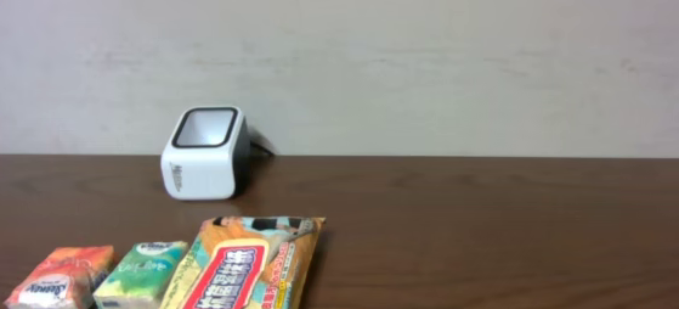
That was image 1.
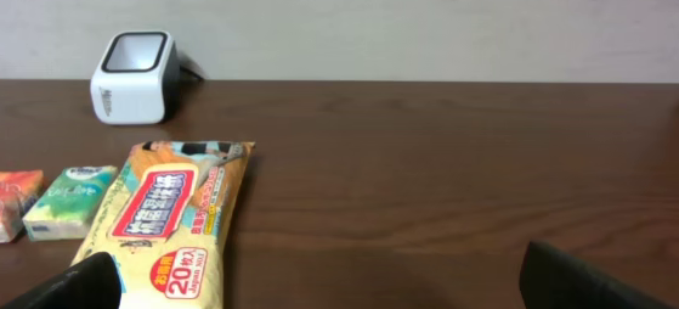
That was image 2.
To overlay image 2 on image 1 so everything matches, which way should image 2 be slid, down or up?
Down
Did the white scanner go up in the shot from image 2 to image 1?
No
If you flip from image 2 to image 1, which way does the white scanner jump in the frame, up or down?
Down
